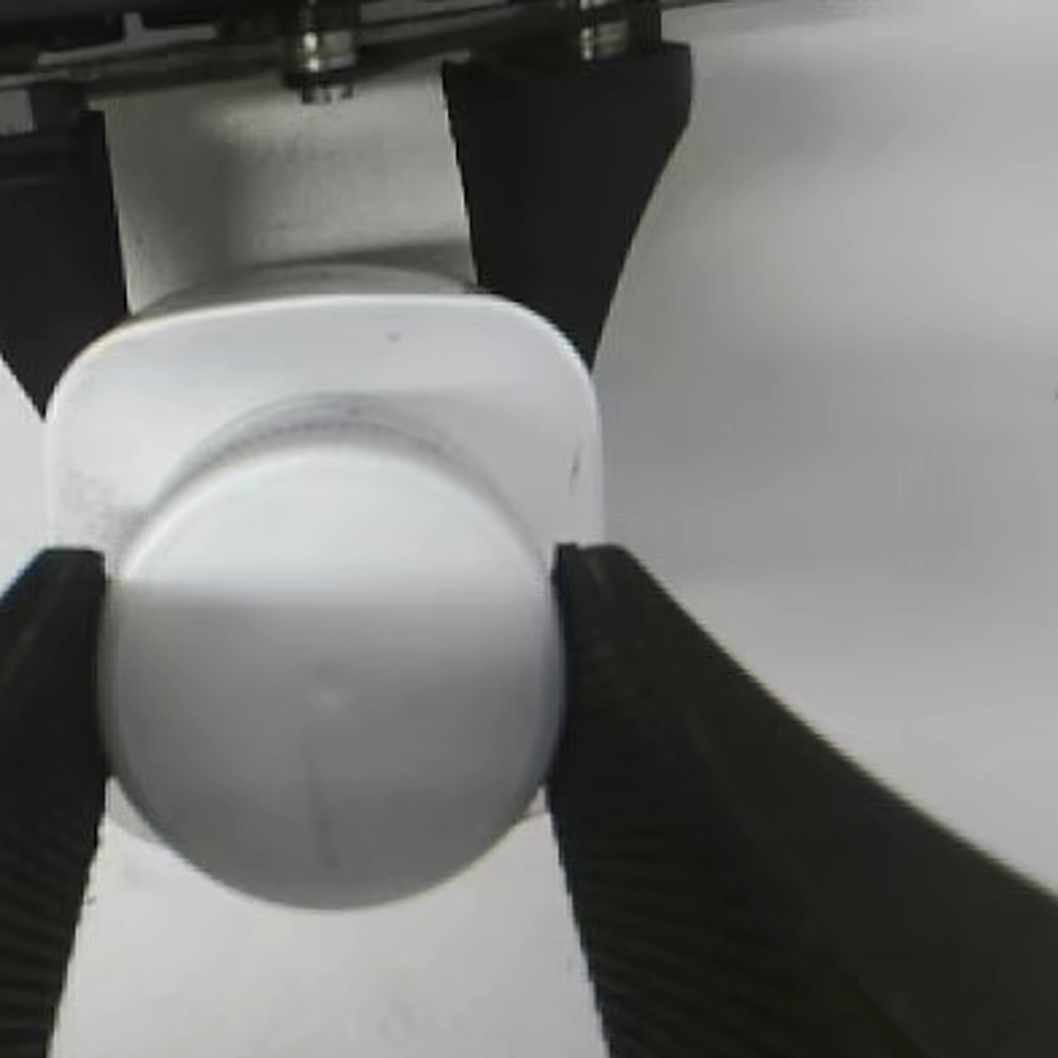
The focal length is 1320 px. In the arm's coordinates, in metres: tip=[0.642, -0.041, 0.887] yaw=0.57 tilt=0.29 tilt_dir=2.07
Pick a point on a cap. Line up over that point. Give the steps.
Cap: pixel (327, 705)
Where the gripper would land: (333, 651)
Offset right in the picture ~ -0.002 m
Offset up in the picture ~ 0.005 m (measured in the arm's xy plane; from this camera angle, the point appears below the landing spot)
Picture right, in the arm's axes = (cos(yaw), sin(yaw)) = (cos(0.57), sin(0.57)) = (0.842, 0.540)
Picture up, in the arm's axes = (-sin(yaw), cos(yaw)) = (-0.540, 0.842)
Move = offset right * picture right + offset up * picture up = -0.002 * (0.842, 0.540) + 0.005 * (-0.540, 0.842) = (-0.004, 0.003) m
Target = tip + move = (0.642, -0.041) + (-0.004, 0.003) = (0.638, -0.038) m
Distance to move = sqrt((-0.004)**2 + 0.003**2) = 0.005 m
Lined up to begin with (within 0.02 m)? 0.005 < 0.02, so yes
